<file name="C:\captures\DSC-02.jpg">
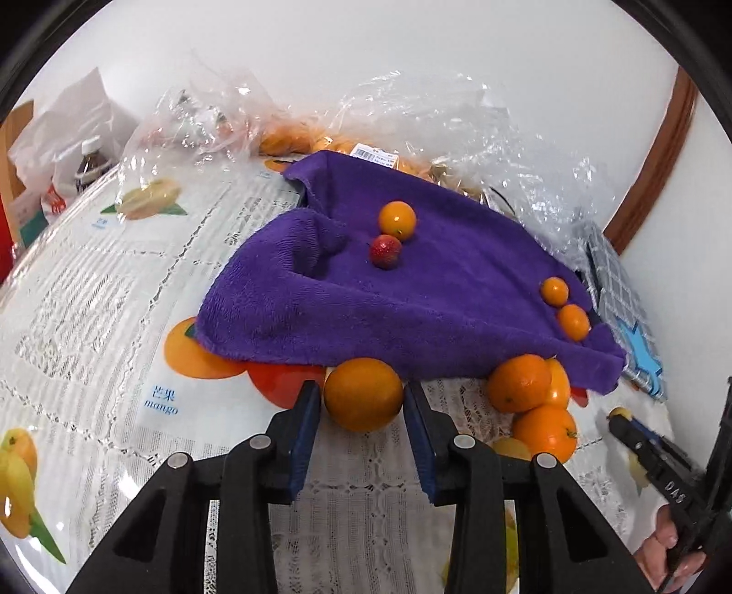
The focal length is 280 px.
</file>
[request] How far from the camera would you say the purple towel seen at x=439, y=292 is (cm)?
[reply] 20.4
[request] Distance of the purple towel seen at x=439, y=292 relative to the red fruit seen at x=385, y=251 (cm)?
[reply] 5.1
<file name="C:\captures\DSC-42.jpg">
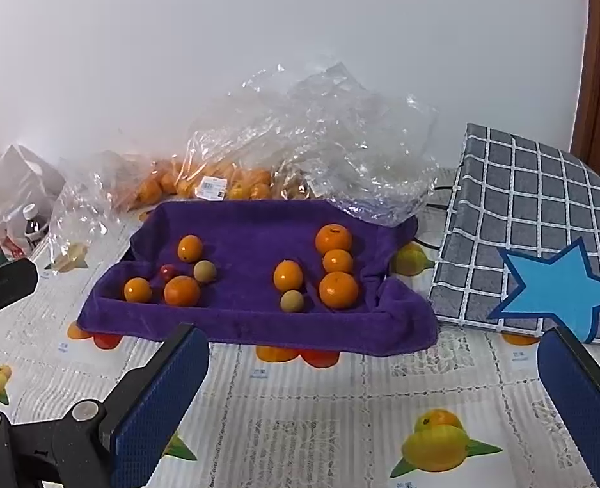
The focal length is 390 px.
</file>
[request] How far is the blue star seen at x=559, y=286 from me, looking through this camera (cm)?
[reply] 35.2
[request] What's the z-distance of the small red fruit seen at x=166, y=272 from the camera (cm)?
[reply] 46.1
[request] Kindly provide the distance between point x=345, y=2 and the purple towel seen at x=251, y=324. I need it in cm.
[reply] 48.7
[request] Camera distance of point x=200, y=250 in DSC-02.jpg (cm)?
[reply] 16.2
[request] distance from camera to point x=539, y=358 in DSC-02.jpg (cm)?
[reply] 14.3
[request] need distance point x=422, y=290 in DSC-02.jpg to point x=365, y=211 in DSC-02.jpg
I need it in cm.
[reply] 10.3
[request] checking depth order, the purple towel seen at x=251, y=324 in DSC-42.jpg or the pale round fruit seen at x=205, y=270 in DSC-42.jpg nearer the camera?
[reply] purple towel
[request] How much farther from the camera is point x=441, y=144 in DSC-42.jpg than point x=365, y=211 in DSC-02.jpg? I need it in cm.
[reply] 39.4
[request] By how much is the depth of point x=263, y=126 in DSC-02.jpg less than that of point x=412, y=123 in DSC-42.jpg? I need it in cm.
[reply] 20.1
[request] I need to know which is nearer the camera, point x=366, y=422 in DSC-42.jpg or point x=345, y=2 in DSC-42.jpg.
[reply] point x=366, y=422 in DSC-42.jpg
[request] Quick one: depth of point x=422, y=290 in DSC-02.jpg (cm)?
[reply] 19.9
